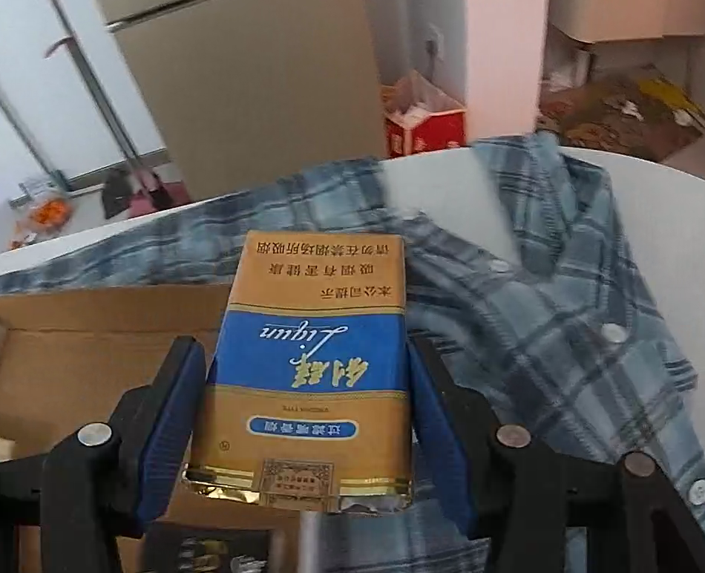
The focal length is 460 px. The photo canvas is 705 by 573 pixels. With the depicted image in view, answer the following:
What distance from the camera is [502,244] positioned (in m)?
0.279

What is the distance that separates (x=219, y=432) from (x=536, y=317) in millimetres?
146

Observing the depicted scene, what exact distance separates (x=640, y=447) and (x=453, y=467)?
14.4cm

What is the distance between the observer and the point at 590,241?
0.768 feet

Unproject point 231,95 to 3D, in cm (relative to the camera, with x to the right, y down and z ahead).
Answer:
(-25.8, -41.1, 90.0)

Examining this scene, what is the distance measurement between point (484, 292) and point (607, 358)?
0.069m

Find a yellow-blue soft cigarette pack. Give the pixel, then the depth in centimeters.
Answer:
(308, 366), 11.7 centimeters

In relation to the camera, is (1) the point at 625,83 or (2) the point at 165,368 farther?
(1) the point at 625,83

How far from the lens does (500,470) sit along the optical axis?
79 millimetres

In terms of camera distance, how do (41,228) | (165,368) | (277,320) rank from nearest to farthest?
(165,368) < (277,320) < (41,228)

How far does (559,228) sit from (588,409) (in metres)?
0.126

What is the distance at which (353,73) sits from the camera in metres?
0.917

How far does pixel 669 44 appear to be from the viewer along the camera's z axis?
1.455 meters

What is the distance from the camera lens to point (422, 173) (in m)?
0.321

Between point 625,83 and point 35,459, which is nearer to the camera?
point 35,459

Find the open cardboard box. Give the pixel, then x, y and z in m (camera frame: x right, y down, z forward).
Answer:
(63, 329), at (-0.188, 0.033, 0.257)

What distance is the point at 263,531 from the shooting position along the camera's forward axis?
175mm

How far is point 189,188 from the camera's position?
1086 millimetres

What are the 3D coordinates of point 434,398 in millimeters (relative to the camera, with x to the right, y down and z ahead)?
(19, 25, 100)
